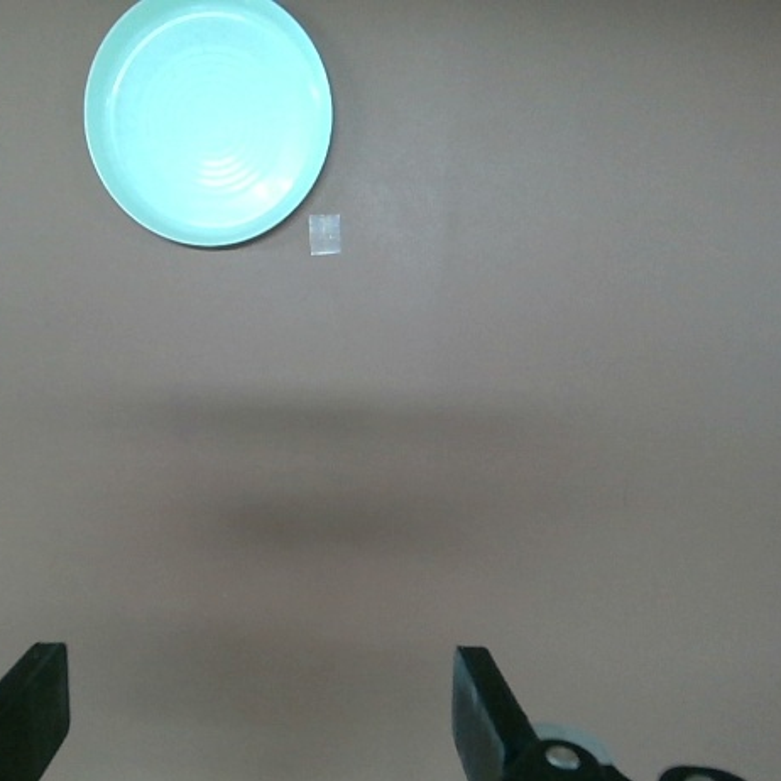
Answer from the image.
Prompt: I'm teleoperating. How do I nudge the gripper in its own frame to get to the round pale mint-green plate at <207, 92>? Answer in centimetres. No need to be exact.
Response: Move 6 centimetres left, 27 centimetres up and 35 centimetres forward.

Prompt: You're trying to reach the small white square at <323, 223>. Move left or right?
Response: It's right for the small white square at <323, 223>.

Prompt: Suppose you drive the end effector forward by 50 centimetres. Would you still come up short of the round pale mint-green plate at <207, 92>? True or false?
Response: false

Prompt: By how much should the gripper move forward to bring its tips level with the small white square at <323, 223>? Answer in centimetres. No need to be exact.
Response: It's 36 centimetres.

